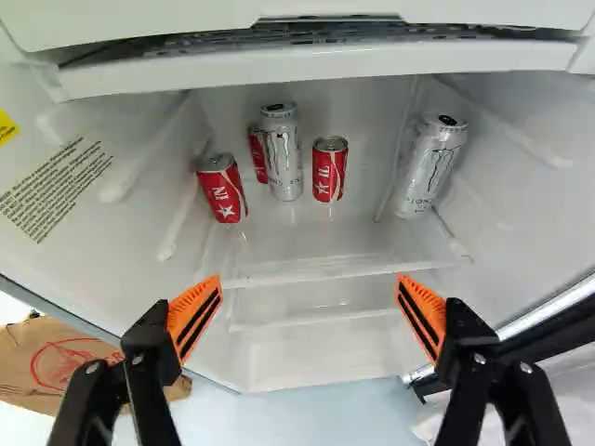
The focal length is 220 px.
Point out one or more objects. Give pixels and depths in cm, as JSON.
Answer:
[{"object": "shelf", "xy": [311, 242], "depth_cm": 55.2}, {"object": "silver can", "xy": [283, 153], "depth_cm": 34.0}, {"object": "red can", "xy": [222, 189], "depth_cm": 32.2}, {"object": "white ledge", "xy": [315, 69], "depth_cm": 13.8}]

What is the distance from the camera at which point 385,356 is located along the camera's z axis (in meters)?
0.580

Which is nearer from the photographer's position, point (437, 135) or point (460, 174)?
point (437, 135)

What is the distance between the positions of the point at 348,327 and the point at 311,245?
0.890ft

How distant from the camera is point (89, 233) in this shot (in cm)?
15.8

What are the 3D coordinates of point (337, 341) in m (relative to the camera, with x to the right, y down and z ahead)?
(0.086, 0.298, 0.607)

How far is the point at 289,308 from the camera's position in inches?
20.56

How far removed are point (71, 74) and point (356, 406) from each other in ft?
2.227

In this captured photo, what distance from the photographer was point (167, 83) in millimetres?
136

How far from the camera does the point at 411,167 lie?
31.4 cm

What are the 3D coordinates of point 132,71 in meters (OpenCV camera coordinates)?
(-0.104, -0.096, 0.128)

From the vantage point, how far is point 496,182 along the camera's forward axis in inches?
10.39

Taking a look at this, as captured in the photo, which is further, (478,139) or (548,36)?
(478,139)

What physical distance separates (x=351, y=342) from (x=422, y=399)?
19.3 centimetres

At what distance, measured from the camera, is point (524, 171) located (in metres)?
0.230

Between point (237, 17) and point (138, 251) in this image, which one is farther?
point (138, 251)

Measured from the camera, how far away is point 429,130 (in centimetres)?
27.4

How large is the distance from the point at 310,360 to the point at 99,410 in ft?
1.810
